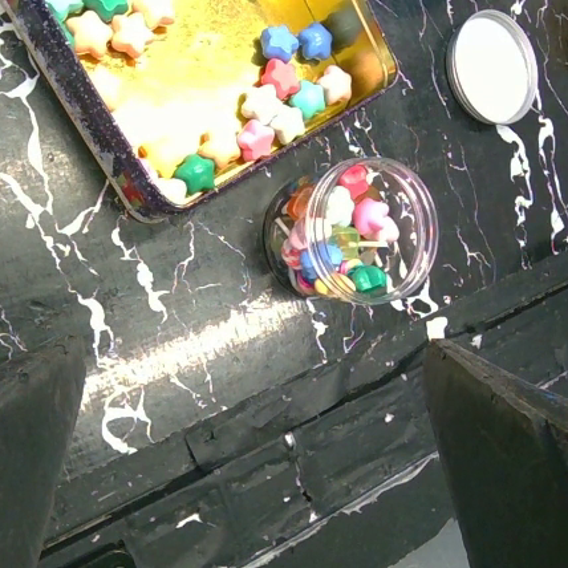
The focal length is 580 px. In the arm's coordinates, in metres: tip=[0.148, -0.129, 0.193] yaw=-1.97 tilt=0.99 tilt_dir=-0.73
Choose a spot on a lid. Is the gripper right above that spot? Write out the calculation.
Lid: at (491, 57)
Where the gripper would land: (106, 325)
Offset right in the image ≈ 0.286 m
Offset up in the image ≈ 0.201 m
Image right, in the arm's axes = (cos(yaw), sin(yaw)) = (cos(-1.97), sin(-1.97)) = (-0.389, -0.921)
Image up, in the arm's axes = (-sin(yaw), cos(yaw)) = (0.921, -0.389)
Move = offset right · image right + offset up · image up = 0.286 · (-0.389, -0.921) + 0.201 · (0.921, -0.389) = (0.074, -0.342) m
Goal = tip + move = (0.148, -0.129) + (0.074, -0.342) = (0.222, -0.471) m
Distance to move = √(0.074² + (-0.342)²) = 0.350 m
Lined up (within 0.02 m)? 0.350 ≥ 0.02, so no
